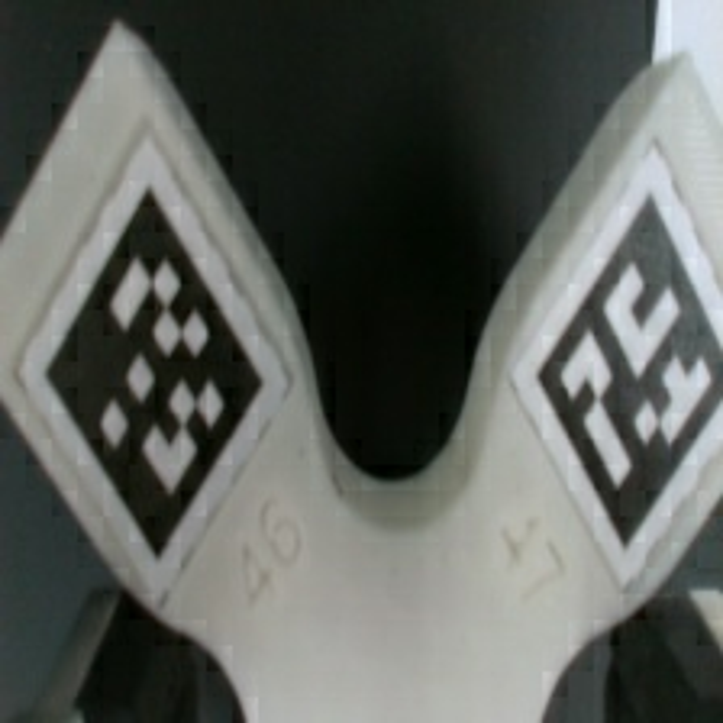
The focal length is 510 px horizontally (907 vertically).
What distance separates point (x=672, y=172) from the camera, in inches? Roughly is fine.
3 in
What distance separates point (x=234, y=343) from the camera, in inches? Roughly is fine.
3 in
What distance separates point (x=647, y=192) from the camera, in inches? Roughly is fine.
3 in
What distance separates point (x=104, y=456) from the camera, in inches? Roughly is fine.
3 in
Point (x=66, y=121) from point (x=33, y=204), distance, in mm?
7 mm
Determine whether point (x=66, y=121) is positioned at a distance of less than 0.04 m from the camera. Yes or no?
no
